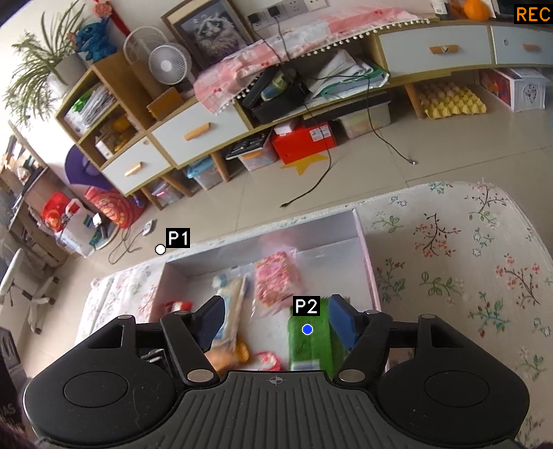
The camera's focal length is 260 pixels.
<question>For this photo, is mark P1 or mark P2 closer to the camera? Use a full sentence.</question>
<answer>When mark P1 and mark P2 are compared by distance to the camera, the closer is mark P2.</answer>
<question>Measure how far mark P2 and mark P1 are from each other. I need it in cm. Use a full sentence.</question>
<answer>Mark P2 and mark P1 sit about 102.4 centimetres from each other.</answer>
